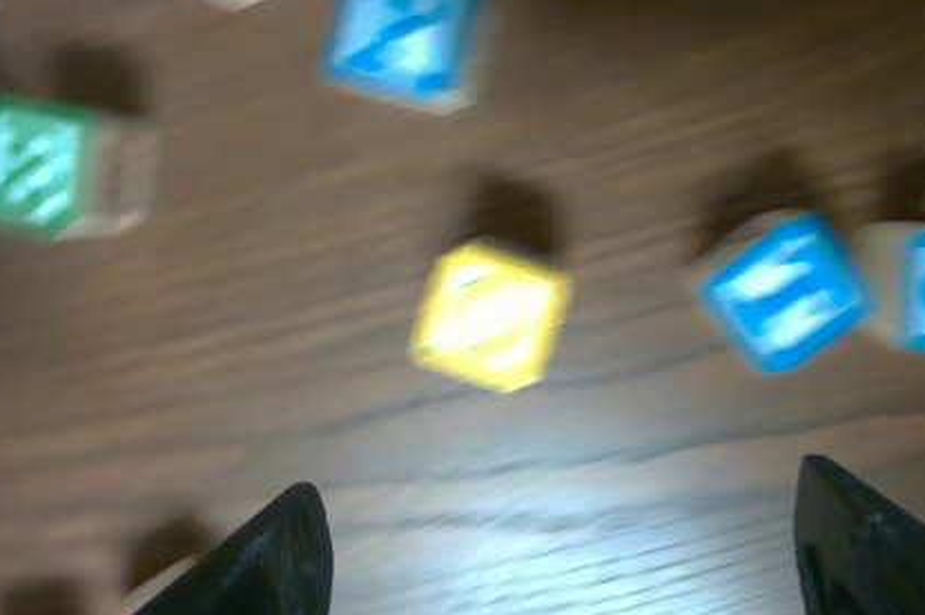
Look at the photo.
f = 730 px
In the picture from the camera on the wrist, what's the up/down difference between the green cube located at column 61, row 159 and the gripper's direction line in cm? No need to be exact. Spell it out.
two centimetres up
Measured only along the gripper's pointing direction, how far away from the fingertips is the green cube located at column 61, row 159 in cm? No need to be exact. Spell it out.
eleven centimetres
